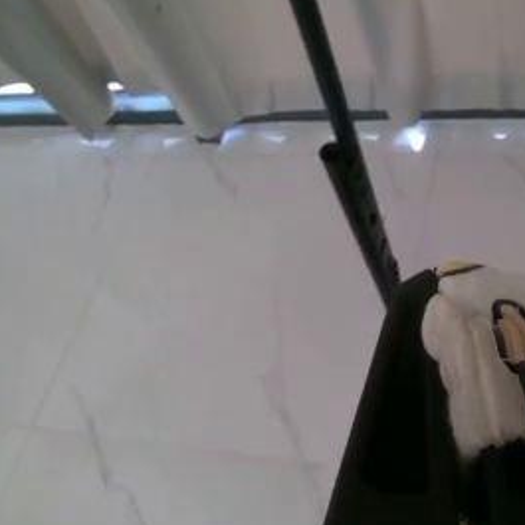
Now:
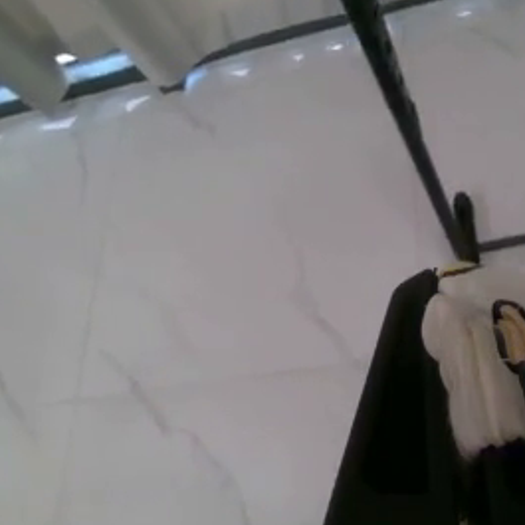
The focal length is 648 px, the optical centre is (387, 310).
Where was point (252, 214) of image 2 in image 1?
[248, 286]
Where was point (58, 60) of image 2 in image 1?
[109, 87]
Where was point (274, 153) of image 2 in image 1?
[285, 230]
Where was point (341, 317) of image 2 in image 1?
[304, 415]
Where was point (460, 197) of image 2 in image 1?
hidden
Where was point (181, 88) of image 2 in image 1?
[216, 141]
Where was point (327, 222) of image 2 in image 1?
[316, 314]
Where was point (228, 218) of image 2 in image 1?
[225, 284]
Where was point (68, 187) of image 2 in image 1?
[85, 210]
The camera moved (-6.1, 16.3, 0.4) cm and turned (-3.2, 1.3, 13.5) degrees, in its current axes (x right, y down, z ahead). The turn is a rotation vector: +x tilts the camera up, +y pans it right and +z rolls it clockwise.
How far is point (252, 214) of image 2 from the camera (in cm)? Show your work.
In image 1: (248, 286)
Lens distortion: small
Without the rotation = (248, 286) rotated by (3.2, -1.3, -13.5) degrees = (226, 285)
Shift in y = 285 − 214 = 71 px
Pixels from centre = 285 − 310 = -25 px
Depth = (focal length × move down − pixels from centre × move ahead) ÷ shift = (648 × 16.3 − (-25) × 0.4) ÷ 71 = (10562.4 − (-10)) ÷ 71 = 10572.4 ÷ 71 = 148.9 cm
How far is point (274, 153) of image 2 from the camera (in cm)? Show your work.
In image 1: (285, 230)
Lens distortion: small
Without the rotation = (285, 230) rotated by (3.2, -1.3, -13.5) degrees = (249, 221)
Shift in y = 221 − 153 = 68 px
Pixels from centre = 221 − 310 = -89 px
Depth = (focal length × move down − pixels from centre × move ahead) ÷ shift = (648 × 16.3 − (-89) × 0.4) ÷ 68 = (10562.4 − (-35.6)) ÷ 68 = 10598 ÷ 68 = 155.9 cm
